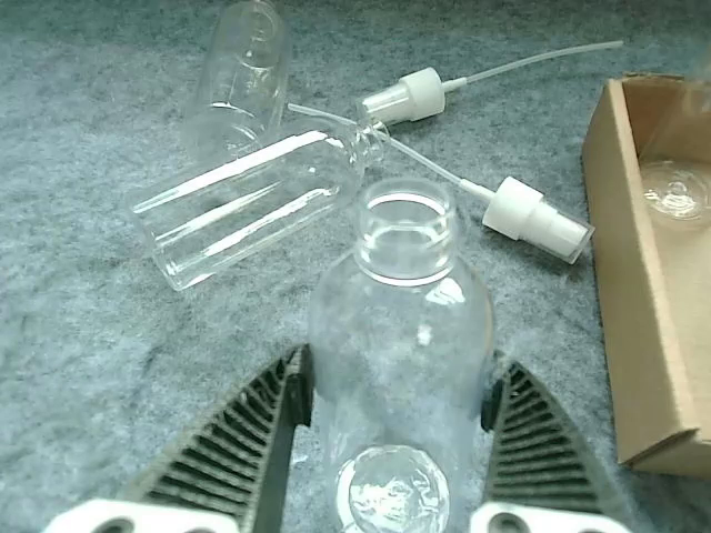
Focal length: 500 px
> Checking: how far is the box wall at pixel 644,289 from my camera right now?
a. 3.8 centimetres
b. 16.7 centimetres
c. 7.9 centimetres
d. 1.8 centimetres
b
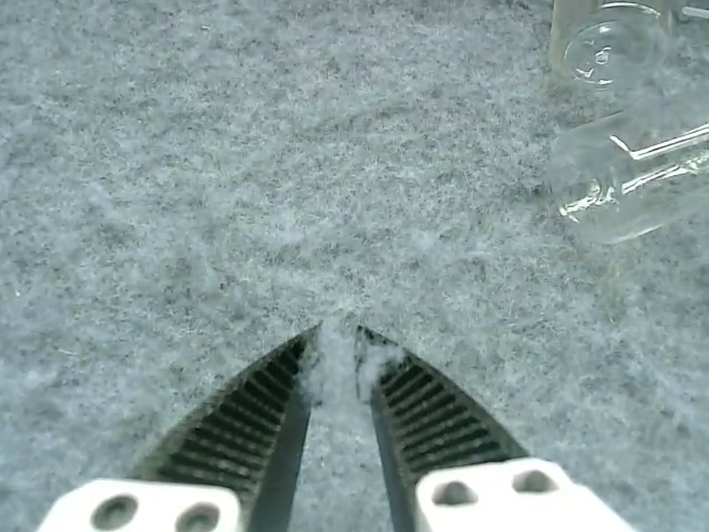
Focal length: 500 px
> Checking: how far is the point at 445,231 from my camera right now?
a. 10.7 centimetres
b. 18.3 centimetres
b
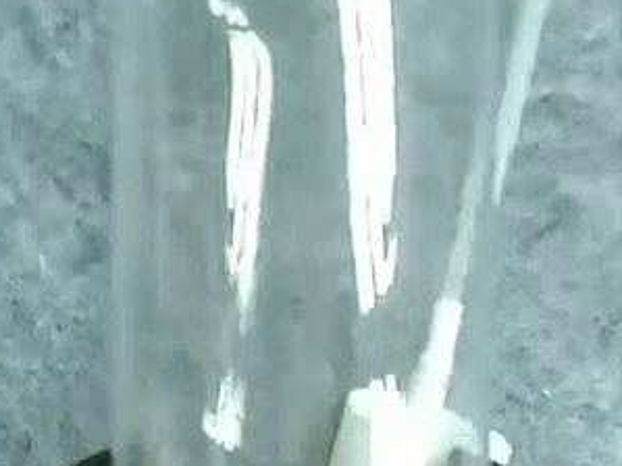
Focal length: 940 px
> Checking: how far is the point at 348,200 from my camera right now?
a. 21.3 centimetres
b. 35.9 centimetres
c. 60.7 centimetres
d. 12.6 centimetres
d
